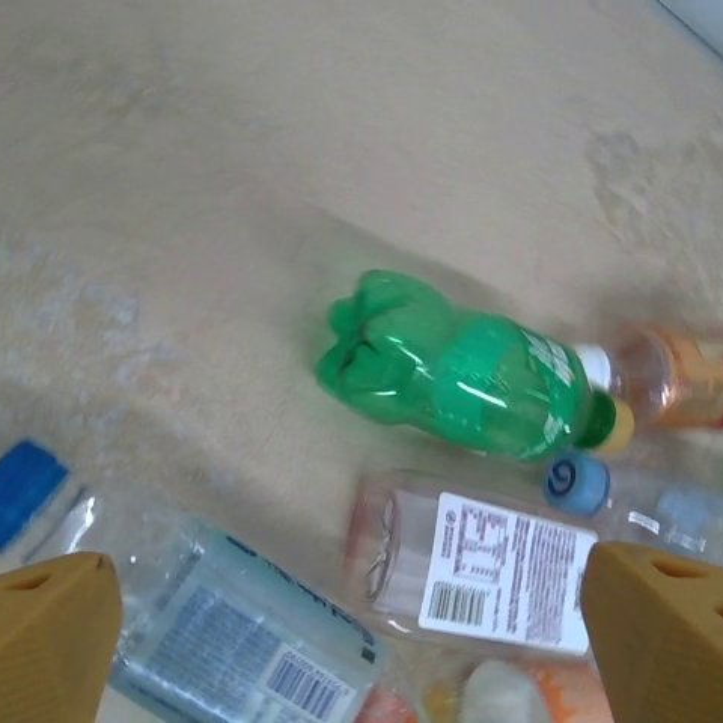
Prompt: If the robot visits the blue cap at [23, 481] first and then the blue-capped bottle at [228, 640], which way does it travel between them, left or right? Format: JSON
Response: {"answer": "right"}

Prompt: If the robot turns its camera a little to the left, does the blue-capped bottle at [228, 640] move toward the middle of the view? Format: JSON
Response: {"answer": "yes"}

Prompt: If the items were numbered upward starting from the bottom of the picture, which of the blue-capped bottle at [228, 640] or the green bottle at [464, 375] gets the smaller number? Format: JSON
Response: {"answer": "the blue-capped bottle"}

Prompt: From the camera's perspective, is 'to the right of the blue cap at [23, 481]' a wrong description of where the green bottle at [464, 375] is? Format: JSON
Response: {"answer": "no"}

